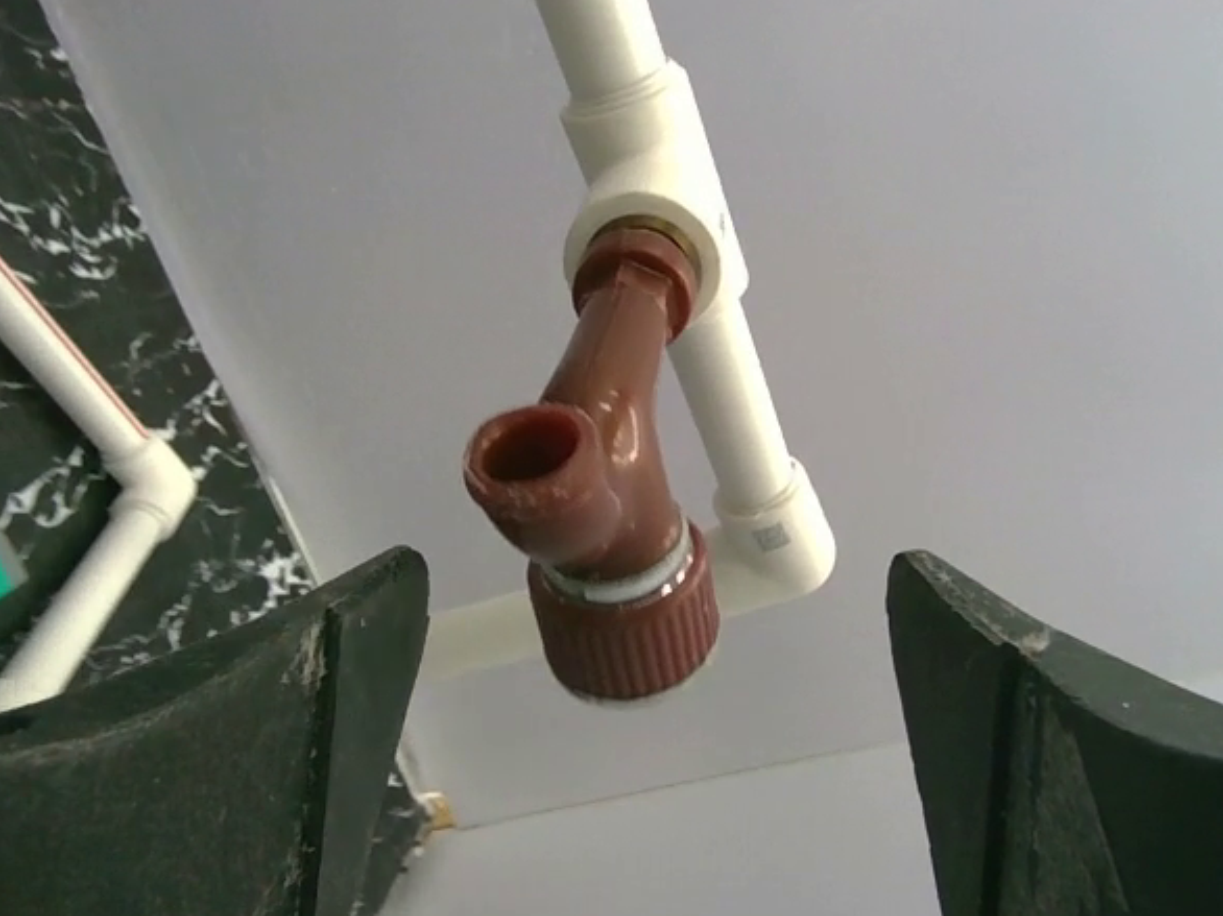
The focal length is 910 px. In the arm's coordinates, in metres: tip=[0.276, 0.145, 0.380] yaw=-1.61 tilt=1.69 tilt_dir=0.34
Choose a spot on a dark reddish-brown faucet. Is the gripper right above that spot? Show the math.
Dark reddish-brown faucet: pixel (566, 478)
Where the gripper would land: (608, 575)
Offset right in the picture ~ -0.026 m
Offset up in the picture ~ -0.013 m, after correcting for the viewing angle (in raw pixels, the point is above the landing spot)
Picture right, in the arm's axes = (cos(yaw), sin(yaw)) = (cos(-1.61), sin(-1.61)) = (-0.039, -0.999)
Picture up, in the arm's axes = (-sin(yaw), cos(yaw)) = (0.999, -0.039)
Move = offset right * picture right + offset up * picture up = -0.026 * (-0.039, -0.999) + (-0.013) * (0.999, -0.039) = (-0.012, 0.026) m
Target = tip + move = (0.276, 0.145) + (-0.012, 0.026) = (0.264, 0.171) m
Distance to move = sqrt((-0.012)**2 + 0.026**2) = 0.029 m
Lined up (within 0.02 m)? 0.029 >= 0.02, so no
